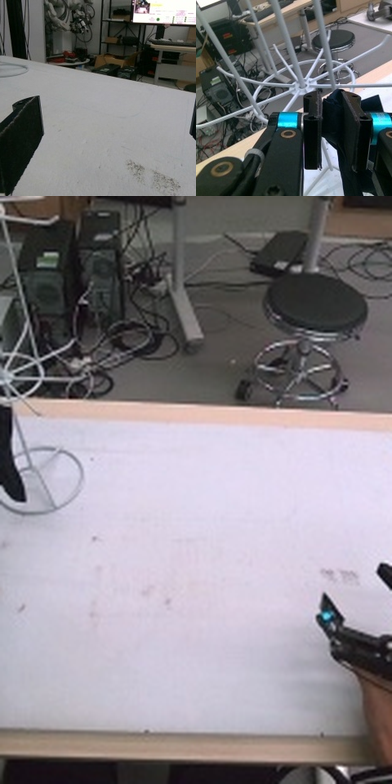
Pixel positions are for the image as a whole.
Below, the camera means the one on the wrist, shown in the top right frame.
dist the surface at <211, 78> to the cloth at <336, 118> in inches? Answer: 59.1 inches
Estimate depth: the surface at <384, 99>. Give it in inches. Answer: 15.7 inches
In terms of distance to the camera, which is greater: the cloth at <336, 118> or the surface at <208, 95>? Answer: the surface at <208, 95>
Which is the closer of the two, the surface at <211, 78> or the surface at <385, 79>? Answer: the surface at <385, 79>
